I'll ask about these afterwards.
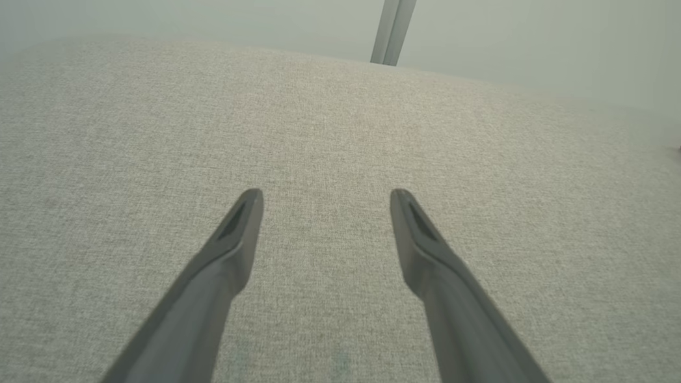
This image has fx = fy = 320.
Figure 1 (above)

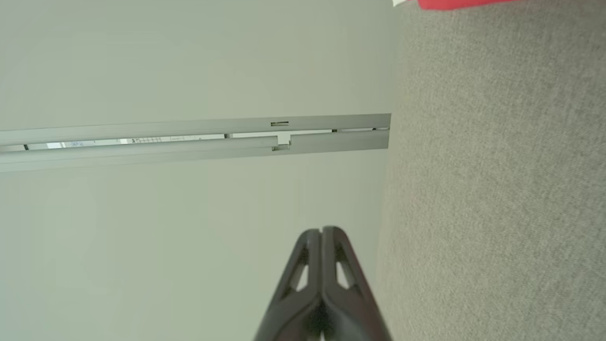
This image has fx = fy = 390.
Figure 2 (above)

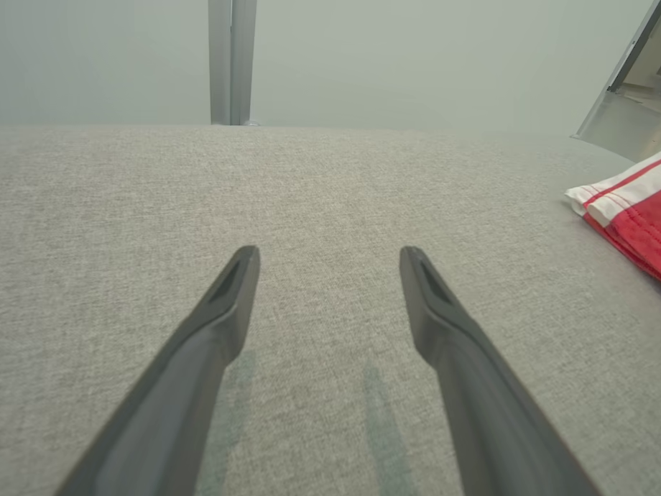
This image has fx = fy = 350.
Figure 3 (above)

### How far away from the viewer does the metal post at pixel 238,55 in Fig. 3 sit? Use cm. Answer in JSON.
{"estimate_cm": 55.9}

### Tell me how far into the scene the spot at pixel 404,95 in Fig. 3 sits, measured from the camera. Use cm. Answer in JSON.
{"estimate_cm": 72.8}

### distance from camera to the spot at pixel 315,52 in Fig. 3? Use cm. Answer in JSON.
{"estimate_cm": 60.5}

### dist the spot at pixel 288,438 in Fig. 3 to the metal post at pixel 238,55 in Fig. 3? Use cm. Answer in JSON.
{"estimate_cm": 60.5}

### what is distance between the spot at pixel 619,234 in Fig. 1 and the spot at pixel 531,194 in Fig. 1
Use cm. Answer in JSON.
{"estimate_cm": 7.0}

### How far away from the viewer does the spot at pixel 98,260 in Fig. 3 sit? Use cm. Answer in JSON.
{"estimate_cm": 14.8}

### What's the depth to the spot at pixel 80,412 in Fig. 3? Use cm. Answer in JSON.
{"estimate_cm": 10.4}

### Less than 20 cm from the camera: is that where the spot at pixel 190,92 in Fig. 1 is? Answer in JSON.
{"estimate": false}

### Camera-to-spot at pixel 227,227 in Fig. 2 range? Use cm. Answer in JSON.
{"estimate_cm": 81.8}

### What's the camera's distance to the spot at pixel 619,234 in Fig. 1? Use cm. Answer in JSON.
{"estimate_cm": 25.3}

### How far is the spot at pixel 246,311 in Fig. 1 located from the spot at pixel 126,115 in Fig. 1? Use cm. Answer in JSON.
{"estimate_cm": 19.9}

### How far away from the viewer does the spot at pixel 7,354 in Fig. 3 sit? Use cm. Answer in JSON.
{"estimate_cm": 11.1}

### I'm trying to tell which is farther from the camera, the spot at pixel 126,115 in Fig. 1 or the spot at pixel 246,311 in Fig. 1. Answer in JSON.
{"estimate": "spot at pixel 126,115 in Fig. 1"}

